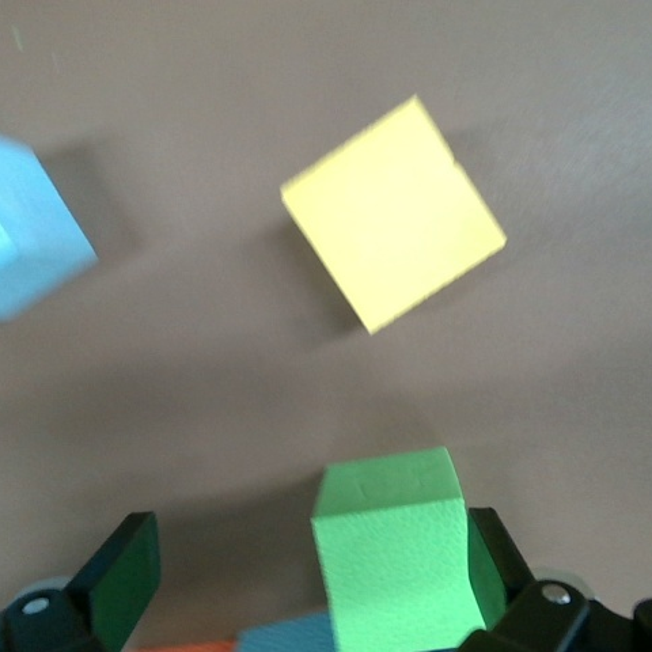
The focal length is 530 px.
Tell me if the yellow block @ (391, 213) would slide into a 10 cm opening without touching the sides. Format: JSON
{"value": true}
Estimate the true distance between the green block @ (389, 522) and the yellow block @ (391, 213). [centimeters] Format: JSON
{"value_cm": 11.6}
